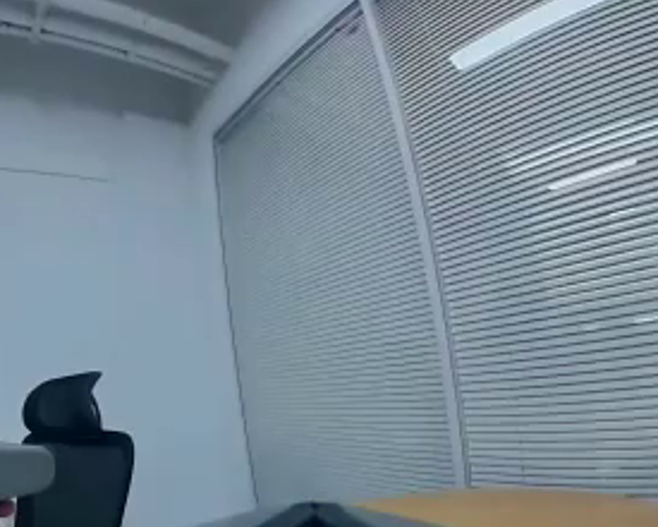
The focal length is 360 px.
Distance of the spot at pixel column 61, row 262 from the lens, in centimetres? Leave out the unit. 147.9
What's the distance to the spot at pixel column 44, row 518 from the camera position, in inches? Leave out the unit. 24.8
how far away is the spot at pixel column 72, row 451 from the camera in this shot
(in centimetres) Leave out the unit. 74.3
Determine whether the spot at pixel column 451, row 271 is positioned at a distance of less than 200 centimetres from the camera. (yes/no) Yes.
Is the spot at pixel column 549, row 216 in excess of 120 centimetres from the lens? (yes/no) No.
